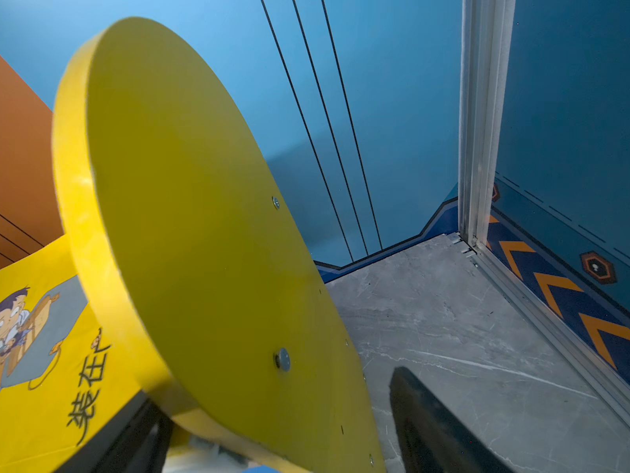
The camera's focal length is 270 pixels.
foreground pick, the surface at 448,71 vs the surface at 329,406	the surface at 329,406
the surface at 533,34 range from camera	36 centimetres
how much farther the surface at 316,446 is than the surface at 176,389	9 centimetres
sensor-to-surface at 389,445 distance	43 centimetres
